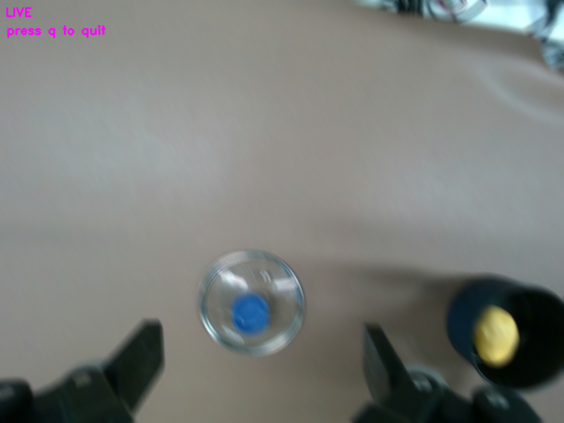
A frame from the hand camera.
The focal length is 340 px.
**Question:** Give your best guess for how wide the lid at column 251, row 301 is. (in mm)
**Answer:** Probably around 171 millimetres.

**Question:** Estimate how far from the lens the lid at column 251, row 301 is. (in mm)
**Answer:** 526 millimetres, roughly.

